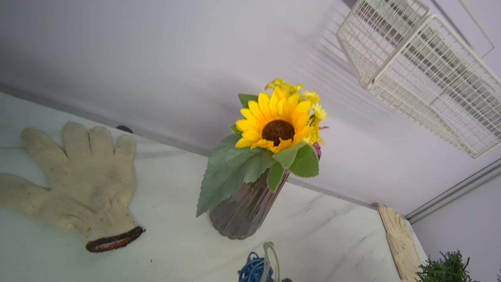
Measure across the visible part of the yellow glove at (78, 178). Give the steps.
Real size ~ 17.2 cm
Endpoints: (53, 225), (105, 128)
Apparent size = sqrt((105 - 53)**2 + (225 - 128)**2) = 110 px
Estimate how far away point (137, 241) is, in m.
0.309
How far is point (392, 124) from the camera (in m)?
0.511
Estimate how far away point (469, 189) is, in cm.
70.5
